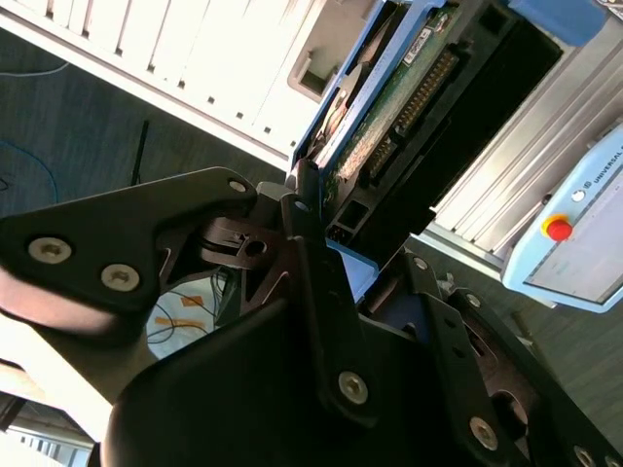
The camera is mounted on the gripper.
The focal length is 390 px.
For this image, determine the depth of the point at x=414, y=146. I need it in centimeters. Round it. about 12 cm
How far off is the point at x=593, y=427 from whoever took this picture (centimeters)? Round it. about 9 cm
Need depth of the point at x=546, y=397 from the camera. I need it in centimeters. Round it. about 9 cm
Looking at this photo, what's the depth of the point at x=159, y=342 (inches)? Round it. about 68 in
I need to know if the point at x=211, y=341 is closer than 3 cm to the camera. no
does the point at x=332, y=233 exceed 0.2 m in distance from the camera no
